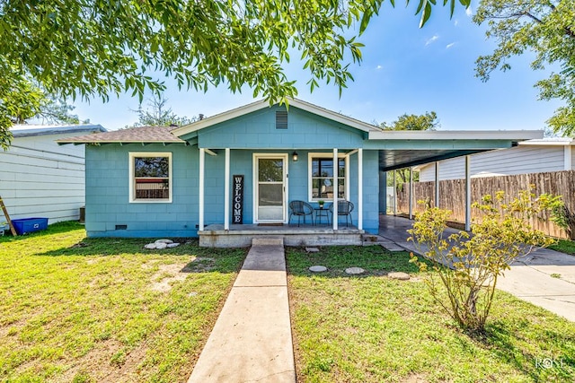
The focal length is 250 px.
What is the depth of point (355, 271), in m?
4.502
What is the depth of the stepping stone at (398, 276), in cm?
423.8
